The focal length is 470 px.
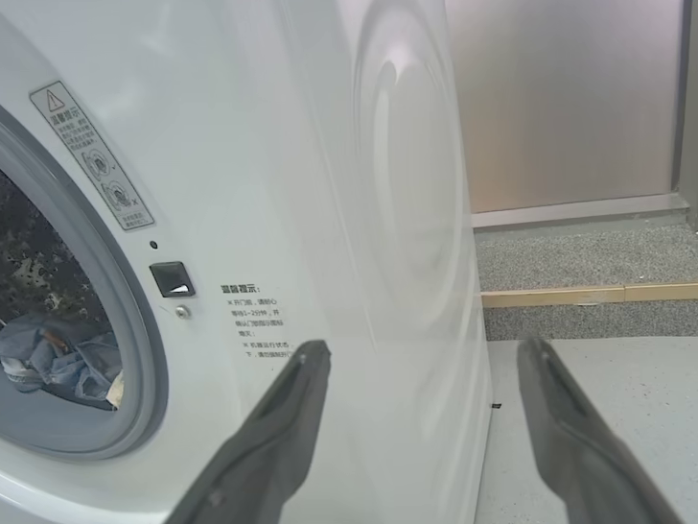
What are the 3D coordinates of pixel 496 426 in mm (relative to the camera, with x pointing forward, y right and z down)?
(732, 238, 269)

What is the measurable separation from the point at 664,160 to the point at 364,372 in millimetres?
1024

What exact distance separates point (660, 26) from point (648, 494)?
1.124 meters

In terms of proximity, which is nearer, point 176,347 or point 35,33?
point 35,33

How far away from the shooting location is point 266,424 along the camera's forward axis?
8.4 centimetres

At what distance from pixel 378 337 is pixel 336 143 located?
0.418 ft

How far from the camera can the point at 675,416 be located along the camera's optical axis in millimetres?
653

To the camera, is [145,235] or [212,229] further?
[145,235]

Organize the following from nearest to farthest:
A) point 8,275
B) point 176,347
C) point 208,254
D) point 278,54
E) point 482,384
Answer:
1. point 278,54
2. point 208,254
3. point 176,347
4. point 8,275
5. point 482,384

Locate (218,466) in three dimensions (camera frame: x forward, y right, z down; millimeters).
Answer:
(76, -20, 32)

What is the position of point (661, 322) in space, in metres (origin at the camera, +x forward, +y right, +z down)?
(0.809, 0.589, 0.114)

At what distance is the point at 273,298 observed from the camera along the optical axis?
0.254 metres

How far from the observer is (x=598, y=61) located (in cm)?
93.8

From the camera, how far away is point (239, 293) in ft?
0.854

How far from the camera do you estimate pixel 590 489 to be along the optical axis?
67 mm

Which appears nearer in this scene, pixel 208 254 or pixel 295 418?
pixel 295 418

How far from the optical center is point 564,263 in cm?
94.0

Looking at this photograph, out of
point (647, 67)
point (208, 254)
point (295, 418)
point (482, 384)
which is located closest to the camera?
point (295, 418)

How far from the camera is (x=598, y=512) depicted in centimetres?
6.3

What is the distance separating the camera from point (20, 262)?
527 millimetres

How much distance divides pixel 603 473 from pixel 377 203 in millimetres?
268

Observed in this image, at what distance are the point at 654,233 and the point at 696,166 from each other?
0.163m

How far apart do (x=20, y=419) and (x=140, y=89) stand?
396mm
